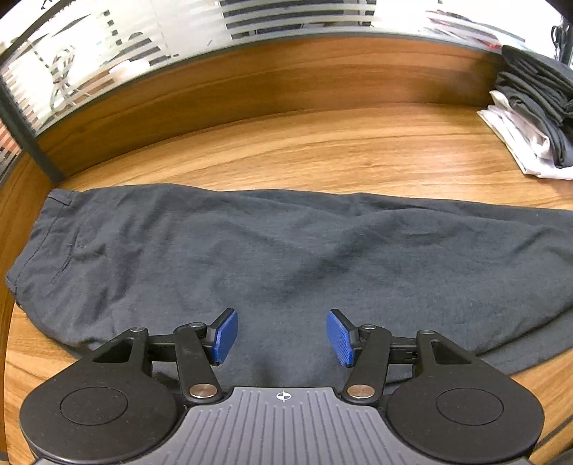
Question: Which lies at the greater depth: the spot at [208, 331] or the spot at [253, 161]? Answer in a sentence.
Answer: It would be the spot at [253, 161].

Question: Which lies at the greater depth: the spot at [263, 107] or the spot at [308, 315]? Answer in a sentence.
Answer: It would be the spot at [263, 107].

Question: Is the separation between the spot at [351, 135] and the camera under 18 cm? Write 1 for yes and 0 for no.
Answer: 0

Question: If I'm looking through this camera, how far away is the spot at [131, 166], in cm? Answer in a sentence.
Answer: The camera is 41.0 cm from the spot at [131, 166].

